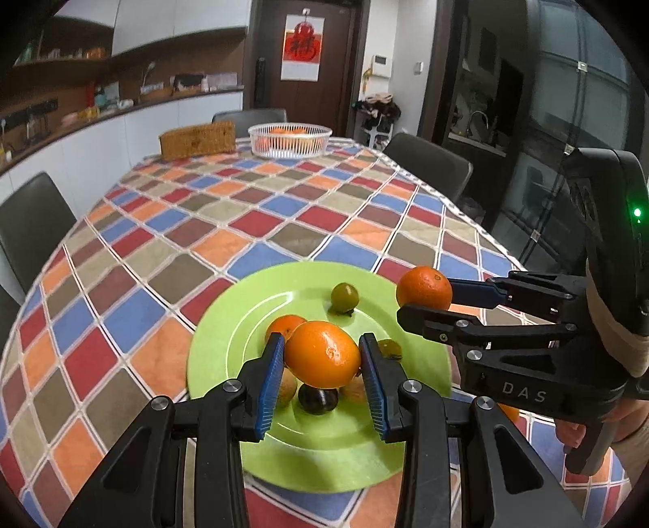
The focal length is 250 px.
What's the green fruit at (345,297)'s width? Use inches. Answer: 1.1 in
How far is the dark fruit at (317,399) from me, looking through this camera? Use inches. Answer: 6.2 in
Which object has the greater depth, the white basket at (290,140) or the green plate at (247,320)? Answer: the white basket
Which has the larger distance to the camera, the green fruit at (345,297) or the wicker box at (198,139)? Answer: the wicker box
